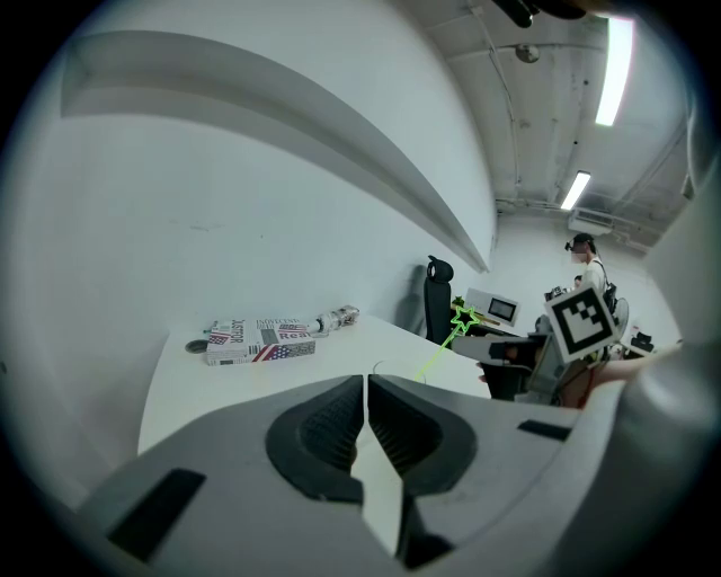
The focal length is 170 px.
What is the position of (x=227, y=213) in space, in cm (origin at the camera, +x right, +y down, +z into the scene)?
(-37.6, -21.1, 37.8)

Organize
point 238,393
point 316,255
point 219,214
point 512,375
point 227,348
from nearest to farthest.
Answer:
point 512,375 → point 238,393 → point 227,348 → point 219,214 → point 316,255

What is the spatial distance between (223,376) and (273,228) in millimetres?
427

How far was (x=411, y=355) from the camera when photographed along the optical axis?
509mm

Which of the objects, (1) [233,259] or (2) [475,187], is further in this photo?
(2) [475,187]

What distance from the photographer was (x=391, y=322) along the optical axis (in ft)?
3.51

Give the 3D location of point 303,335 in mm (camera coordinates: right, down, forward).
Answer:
(-159, 126, 440)

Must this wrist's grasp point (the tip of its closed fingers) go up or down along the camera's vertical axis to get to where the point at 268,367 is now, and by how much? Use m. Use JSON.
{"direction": "down", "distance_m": 0.123}

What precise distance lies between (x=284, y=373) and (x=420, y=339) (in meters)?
0.50

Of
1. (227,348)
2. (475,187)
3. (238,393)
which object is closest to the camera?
(238,393)

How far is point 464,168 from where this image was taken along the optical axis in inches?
46.57

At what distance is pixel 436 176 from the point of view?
2.694ft

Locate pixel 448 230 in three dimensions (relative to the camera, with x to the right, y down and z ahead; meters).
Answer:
(0.841, -0.569, 1.498)

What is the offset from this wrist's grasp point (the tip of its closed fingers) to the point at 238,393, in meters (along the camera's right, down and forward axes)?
(-0.231, 0.136, 0.128)

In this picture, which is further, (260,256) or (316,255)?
(316,255)

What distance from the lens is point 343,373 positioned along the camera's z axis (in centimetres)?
37.5

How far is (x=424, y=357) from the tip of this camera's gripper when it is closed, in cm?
46.7

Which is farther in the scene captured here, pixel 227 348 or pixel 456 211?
pixel 456 211

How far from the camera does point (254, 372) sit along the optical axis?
30.4 centimetres

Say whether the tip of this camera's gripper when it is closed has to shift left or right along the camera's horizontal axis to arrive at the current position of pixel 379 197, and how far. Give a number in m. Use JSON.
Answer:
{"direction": "right", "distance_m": 0.076}

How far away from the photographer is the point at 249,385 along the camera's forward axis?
0.27 m

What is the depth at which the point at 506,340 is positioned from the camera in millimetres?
157

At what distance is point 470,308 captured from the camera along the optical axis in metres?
1.75

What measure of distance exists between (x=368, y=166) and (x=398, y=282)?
25.92 inches

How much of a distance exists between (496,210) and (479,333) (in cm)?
384.0

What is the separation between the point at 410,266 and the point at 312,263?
715 millimetres

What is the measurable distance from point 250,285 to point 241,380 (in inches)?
11.38
